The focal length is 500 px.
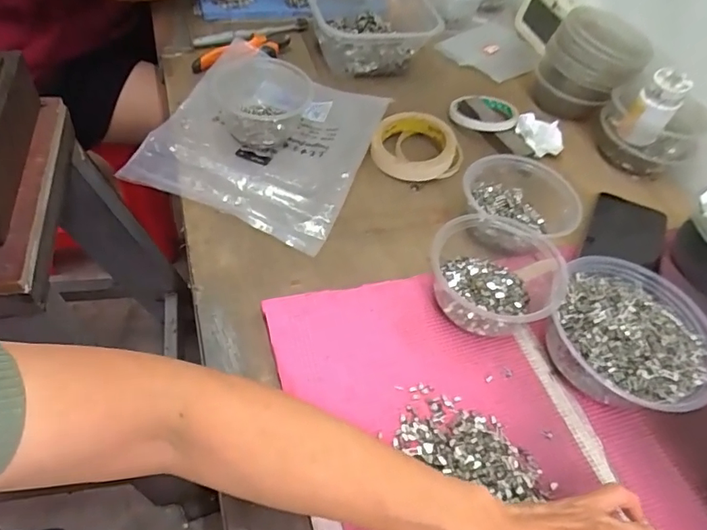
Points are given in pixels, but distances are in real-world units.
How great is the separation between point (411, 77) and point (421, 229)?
0.29m

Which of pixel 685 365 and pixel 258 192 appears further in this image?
pixel 258 192

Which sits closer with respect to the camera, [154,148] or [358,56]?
[154,148]

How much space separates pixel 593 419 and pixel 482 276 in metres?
0.15

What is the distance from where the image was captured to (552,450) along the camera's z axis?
42.1 cm

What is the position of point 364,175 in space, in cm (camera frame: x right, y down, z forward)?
(1.2, -10.3, 57.2)

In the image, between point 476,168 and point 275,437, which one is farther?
point 476,168

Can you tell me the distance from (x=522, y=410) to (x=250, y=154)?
0.38m

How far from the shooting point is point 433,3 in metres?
0.77

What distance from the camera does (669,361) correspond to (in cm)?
41.7

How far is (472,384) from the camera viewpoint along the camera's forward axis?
1.448 ft

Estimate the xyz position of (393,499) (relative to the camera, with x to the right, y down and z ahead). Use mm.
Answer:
(22, 140, 310)

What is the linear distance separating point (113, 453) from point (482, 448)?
27.0cm

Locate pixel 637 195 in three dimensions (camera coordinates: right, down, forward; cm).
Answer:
(35.4, -8.9, 66.6)

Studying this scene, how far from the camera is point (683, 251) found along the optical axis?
0.54 m

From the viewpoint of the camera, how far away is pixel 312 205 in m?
0.54

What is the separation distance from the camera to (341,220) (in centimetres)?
53.2

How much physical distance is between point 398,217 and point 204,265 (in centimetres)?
21.4

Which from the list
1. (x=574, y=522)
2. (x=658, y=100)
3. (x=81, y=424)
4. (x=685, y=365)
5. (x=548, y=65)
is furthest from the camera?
(x=548, y=65)

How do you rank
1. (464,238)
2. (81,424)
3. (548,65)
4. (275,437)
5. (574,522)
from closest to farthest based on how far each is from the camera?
(81,424) → (275,437) → (574,522) → (464,238) → (548,65)

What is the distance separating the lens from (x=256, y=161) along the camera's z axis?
562mm

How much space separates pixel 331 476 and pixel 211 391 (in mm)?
88

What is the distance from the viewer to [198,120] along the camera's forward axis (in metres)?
0.58
